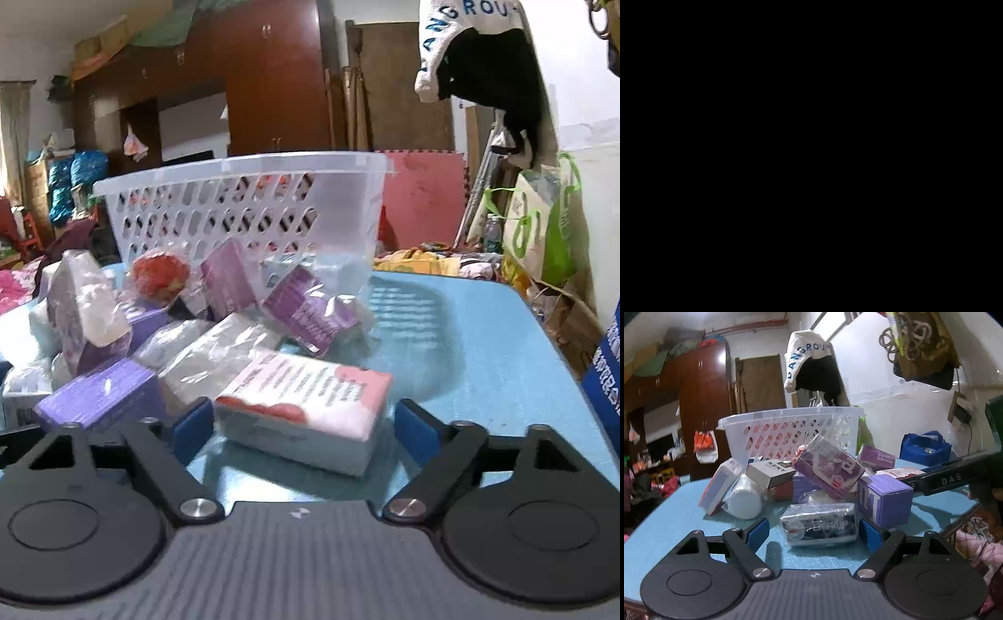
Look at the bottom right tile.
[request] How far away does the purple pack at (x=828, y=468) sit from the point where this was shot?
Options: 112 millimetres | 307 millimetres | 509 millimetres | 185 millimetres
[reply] 185 millimetres
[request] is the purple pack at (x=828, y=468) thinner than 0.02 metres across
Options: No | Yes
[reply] No
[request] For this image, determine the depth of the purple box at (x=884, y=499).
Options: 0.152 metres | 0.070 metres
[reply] 0.152 metres
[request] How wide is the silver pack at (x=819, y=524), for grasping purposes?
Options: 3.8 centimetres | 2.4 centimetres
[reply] 3.8 centimetres
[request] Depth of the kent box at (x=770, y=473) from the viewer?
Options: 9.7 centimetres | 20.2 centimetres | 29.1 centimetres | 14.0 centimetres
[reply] 20.2 centimetres
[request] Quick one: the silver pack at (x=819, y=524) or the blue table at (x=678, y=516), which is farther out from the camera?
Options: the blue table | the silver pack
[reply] the blue table
